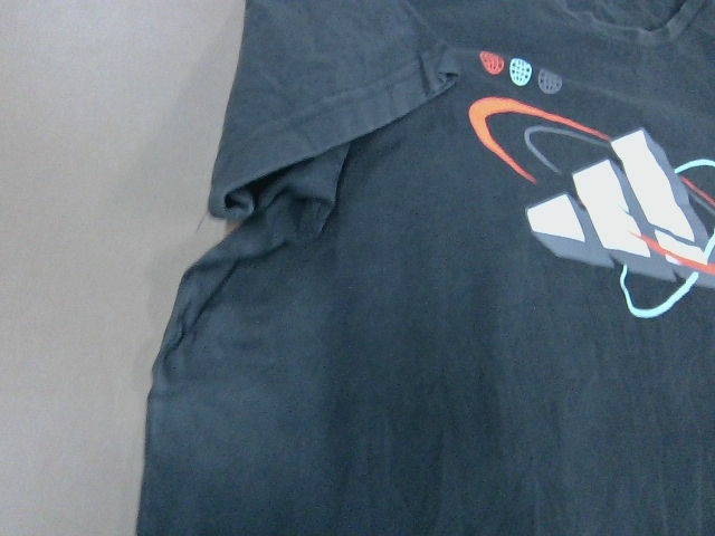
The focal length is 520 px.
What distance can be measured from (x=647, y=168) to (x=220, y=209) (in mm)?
271

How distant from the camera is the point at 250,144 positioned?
0.748 feet

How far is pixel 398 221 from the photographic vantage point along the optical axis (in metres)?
0.27

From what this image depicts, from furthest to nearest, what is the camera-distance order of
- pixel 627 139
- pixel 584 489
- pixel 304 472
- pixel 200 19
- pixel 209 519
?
pixel 627 139 → pixel 200 19 → pixel 584 489 → pixel 304 472 → pixel 209 519

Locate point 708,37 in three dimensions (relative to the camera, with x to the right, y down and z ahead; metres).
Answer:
(0.266, -0.177, 0.391)

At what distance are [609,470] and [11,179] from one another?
1.056 feet

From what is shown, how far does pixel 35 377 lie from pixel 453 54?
270mm

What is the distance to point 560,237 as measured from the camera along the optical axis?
0.980 ft

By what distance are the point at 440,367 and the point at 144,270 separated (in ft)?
0.48

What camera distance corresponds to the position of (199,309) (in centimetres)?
22.9

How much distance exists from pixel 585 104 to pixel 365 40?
0.15 metres

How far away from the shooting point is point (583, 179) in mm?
316

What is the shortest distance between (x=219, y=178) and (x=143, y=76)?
0.10 m

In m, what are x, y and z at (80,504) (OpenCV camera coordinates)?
(-0.105, 0.089, 0.197)

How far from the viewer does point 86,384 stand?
21.2 cm

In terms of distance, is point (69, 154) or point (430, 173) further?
point (430, 173)

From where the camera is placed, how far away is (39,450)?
19.9 centimetres

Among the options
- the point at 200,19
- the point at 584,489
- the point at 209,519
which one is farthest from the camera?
the point at 200,19

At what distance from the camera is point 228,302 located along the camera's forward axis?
9.29 inches

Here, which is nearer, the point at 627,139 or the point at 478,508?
the point at 478,508

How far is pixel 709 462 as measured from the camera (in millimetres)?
287

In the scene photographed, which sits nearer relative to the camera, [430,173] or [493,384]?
[493,384]

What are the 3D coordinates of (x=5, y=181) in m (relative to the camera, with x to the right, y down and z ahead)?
(-0.158, -0.040, 0.232)
